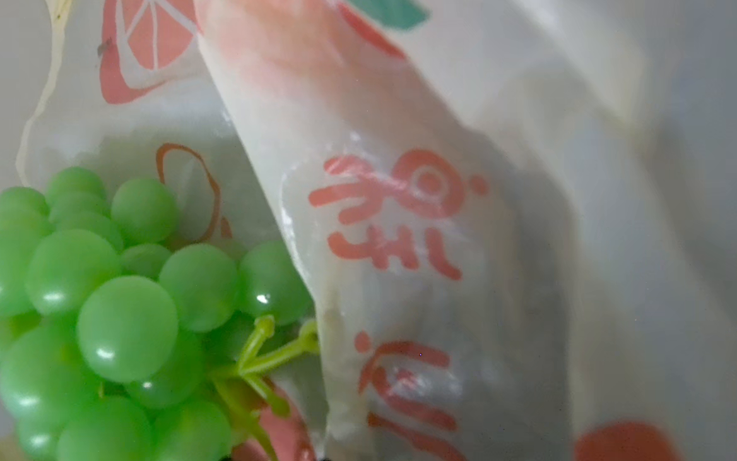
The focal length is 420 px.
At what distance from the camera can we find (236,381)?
0.12m

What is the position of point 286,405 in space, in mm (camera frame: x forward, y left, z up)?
(113, 23, -45)

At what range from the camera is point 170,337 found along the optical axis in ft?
0.32

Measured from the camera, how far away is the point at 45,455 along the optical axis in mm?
97

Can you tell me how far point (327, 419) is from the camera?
0.10 metres

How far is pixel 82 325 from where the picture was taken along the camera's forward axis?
0.09 m

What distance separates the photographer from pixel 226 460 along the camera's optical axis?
3.33 inches

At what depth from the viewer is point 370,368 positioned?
10.2 centimetres

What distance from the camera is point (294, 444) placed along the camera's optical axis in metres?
0.11

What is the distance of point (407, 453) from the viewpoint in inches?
4.00
